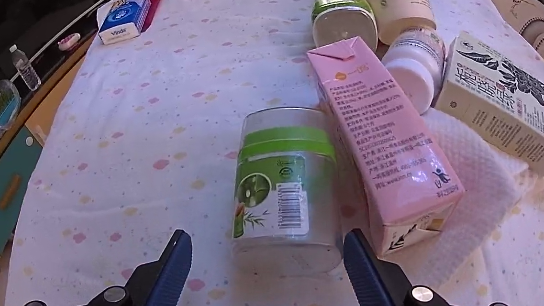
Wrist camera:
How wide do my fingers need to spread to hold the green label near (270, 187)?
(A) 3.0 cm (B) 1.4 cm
A
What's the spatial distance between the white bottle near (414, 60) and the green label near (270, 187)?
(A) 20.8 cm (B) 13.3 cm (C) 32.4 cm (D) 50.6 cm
B
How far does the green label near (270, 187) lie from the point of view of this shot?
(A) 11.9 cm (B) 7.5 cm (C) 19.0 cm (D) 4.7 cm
A
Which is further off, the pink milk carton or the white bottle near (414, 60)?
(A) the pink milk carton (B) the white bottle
B
